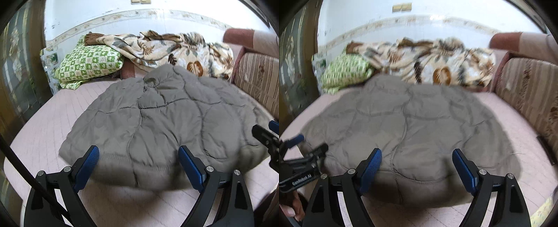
Relative to the camera, the grey quilted jacket at <166, 120> sits at a depth of 15cm.
From the lens, the point at <137, 209> is about 12cm away.
From where the picture was taken, the point at <103, 61> is about 52cm away.
Given the point at <57, 115> and the point at <199, 93>, the farther one from the lens is the point at <57, 115>.
